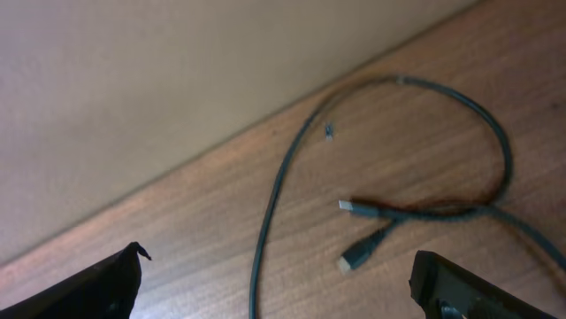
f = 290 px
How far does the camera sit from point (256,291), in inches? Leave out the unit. 9.4
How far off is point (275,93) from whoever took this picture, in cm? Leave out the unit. 28.6
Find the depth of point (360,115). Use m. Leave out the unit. 0.280
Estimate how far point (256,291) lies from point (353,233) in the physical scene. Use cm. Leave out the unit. 9.5
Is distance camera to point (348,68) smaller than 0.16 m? No.
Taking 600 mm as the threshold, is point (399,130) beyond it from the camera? No.
